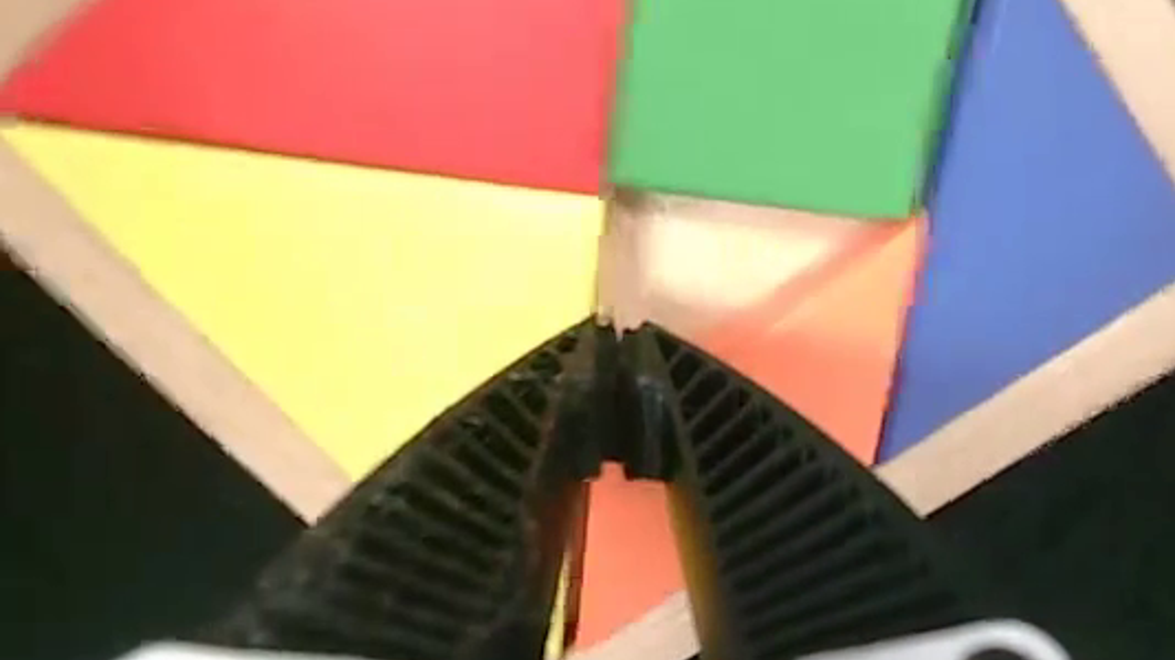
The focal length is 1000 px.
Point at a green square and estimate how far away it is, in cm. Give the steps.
Position in the image: (793, 40)
Edges: (633, 21), (949, 66)
Apparent size = sqrt((949 - 633)**2 + (66 - 21)**2) = 319 px
True size ~ 3.7 cm
Depth = focal length * true size / apparent size = 1000 * 3.7 / 319 = 11.6 cm
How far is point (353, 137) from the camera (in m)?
0.120
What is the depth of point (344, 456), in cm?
13.4
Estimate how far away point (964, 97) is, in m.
0.118
